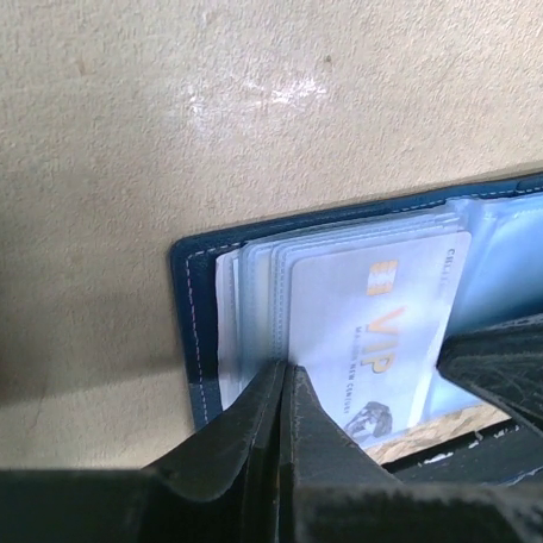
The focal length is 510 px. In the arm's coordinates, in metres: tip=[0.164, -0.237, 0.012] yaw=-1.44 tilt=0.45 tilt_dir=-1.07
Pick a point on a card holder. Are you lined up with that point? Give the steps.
Card holder: at (195, 250)
Going straight down, the gripper lands at: (269, 348)
Offset right in the image ≈ -0.017 m
Offset up in the image ≈ 0.044 m
Image right, in the arm's axes = (cos(yaw), sin(yaw)) = (cos(-1.44), sin(-1.44)) = (0.130, -0.991)
Image up, in the arm's axes = (-sin(yaw), cos(yaw)) = (0.991, 0.130)
Move = offset right × image right + offset up × image up = -0.017 × (0.130, -0.991) + 0.044 × (0.991, 0.130) = (0.041, 0.023) m
Target = tip + move = (0.164, -0.237) + (0.041, 0.023) = (0.205, -0.214) m
Distance to move = √(0.041² + 0.023²) = 0.047 m
Lined up (within 0.02 m)? 0.047 ≥ 0.02, so no
